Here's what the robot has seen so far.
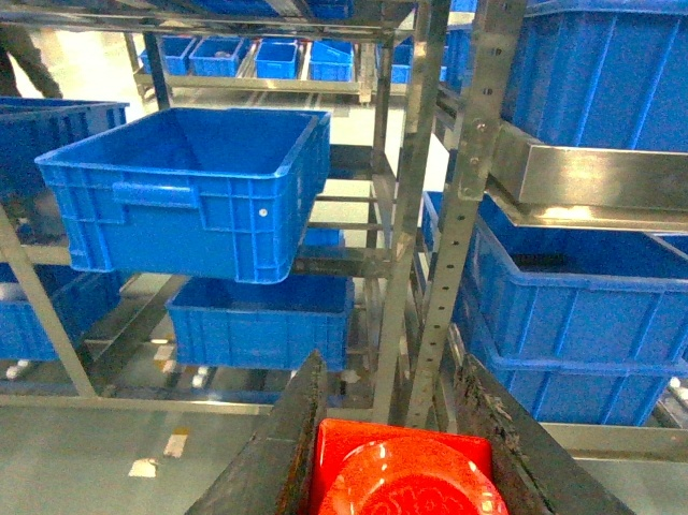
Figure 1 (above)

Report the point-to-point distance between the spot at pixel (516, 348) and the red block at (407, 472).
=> It comes to 76.1 cm.
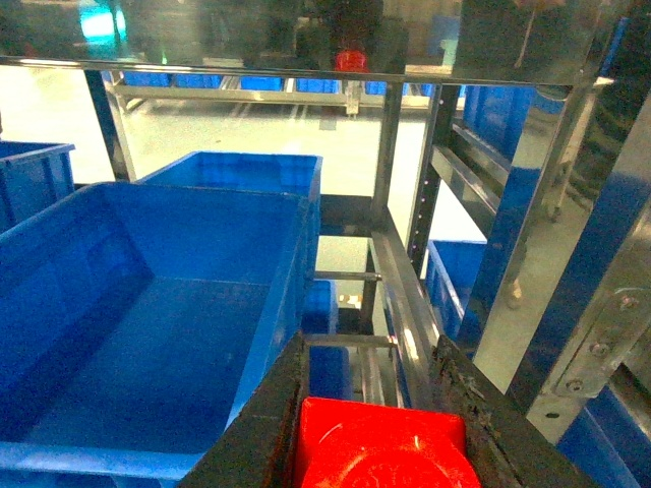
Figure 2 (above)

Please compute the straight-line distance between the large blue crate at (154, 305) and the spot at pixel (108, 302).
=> That's roughly 6.8 cm.
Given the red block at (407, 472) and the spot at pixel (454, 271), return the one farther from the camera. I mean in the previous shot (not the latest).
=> The spot at pixel (454, 271) is more distant.
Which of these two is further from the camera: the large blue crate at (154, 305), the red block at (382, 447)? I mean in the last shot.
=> The large blue crate is further away.
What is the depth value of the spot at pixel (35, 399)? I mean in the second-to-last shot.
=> I'd estimate 98.0 cm.
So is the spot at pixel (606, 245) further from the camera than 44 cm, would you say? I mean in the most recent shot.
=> no
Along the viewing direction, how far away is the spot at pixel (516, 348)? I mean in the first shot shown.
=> Its depth is about 76.5 cm.
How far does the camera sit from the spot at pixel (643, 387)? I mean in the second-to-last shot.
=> 80.1 cm, roughly.
